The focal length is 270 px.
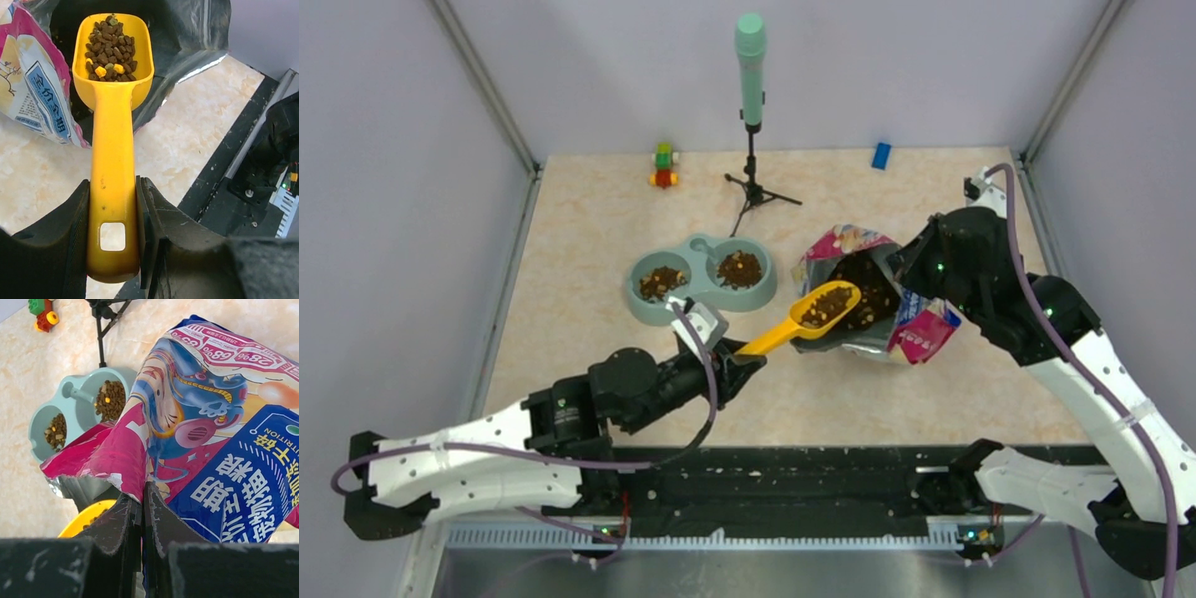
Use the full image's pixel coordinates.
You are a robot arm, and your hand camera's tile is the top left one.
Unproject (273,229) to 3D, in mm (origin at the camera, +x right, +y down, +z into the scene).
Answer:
(200, 130, 462)

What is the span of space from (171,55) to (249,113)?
37.0cm

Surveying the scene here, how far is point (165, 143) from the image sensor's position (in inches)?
20.02

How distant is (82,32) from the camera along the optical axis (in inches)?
8.56

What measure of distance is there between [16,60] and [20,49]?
3.8cm

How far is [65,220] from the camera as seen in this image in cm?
8.6

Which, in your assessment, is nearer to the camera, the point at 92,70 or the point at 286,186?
the point at 92,70

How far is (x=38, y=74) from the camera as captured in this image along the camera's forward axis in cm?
26.0

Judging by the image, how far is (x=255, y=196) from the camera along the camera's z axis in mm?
481

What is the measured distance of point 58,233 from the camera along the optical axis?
0.240ft

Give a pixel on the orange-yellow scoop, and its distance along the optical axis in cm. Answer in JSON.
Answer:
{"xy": [113, 137], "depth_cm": 14.0}

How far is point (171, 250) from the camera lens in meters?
0.06

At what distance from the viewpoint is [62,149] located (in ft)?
1.47

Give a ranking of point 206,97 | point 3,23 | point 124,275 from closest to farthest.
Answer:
1. point 124,275
2. point 3,23
3. point 206,97

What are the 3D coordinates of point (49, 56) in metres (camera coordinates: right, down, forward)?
(-0.091, -0.085, 0.234)

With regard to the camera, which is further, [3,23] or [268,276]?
[3,23]

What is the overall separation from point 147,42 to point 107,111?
0.285 feet

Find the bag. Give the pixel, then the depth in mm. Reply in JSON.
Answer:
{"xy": [29, 81], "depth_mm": 273}

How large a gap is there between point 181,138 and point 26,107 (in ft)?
0.94
